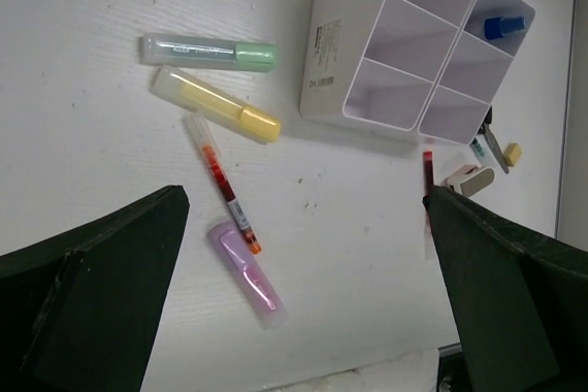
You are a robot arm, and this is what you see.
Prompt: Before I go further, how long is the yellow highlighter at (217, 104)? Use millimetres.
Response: 116 millimetres

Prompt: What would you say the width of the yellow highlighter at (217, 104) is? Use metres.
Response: 0.027 metres

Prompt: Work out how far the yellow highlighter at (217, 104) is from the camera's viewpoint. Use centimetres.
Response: 34.4 centimetres

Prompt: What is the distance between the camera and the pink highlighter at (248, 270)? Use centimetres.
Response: 36.5 centimetres

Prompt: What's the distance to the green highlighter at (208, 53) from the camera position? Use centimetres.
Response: 33.7 centimetres

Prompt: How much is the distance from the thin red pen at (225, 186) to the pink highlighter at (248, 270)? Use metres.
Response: 0.080 metres

